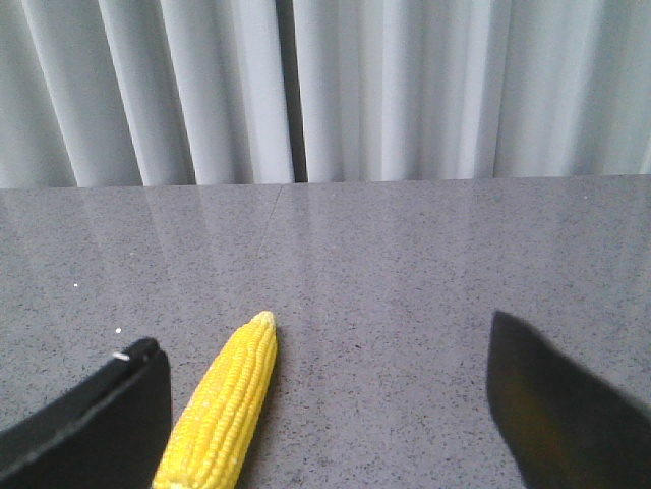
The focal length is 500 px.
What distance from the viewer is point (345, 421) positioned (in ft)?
1.247

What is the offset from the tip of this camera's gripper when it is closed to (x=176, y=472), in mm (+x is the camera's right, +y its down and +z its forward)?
(-90, 111, 185)

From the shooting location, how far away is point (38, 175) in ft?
2.722

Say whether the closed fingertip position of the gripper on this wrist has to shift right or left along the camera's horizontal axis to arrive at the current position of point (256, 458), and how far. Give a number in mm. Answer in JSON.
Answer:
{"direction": "left", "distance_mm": 49}

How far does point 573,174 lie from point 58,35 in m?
0.763

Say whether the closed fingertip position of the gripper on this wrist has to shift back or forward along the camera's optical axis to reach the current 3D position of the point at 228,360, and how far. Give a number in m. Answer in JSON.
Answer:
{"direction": "forward", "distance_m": 0.263}

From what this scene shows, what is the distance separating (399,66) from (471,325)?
387 mm

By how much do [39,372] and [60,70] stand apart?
18.47 inches

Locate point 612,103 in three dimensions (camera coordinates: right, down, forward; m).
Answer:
(0.404, -0.180, 0.704)

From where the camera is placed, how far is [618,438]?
0.232ft

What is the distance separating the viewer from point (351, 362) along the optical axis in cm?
43.3

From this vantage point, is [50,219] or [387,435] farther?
[50,219]

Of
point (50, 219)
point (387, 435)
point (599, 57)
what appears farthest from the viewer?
point (50, 219)

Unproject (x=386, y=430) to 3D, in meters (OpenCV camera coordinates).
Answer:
(0.047, 0.145, 0.371)

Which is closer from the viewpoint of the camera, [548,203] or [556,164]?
[548,203]

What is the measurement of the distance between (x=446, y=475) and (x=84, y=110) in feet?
2.299

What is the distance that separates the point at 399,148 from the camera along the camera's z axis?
75.1 centimetres

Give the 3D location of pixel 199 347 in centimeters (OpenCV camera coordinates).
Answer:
(-11.2, 10.6, 46.2)

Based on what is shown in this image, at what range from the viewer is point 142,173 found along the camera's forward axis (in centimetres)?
79.1

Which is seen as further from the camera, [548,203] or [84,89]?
[84,89]

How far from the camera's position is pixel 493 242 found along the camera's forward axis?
58.8 centimetres

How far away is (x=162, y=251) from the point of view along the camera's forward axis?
2.032 feet

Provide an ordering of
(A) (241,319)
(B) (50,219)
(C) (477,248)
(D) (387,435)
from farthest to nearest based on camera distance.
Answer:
(B) (50,219) → (C) (477,248) → (A) (241,319) → (D) (387,435)

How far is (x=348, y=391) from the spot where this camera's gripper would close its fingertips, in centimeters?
30.4

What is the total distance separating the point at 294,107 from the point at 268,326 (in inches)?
16.05

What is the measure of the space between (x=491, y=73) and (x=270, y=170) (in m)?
0.349

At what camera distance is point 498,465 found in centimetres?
34.2
